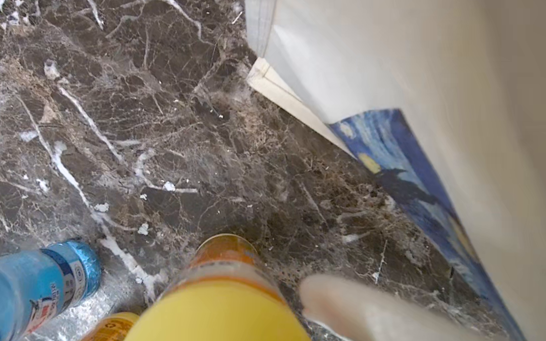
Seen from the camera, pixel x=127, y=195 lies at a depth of 26.4 centimetres.
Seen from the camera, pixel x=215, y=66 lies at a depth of 28.6 centimetres.
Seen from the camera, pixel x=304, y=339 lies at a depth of 8.3 centimetres.
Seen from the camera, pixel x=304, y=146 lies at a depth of 29.1 centimetres.
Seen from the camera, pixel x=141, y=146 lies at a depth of 27.0 centimetres.
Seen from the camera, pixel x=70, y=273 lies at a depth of 20.4 centimetres.
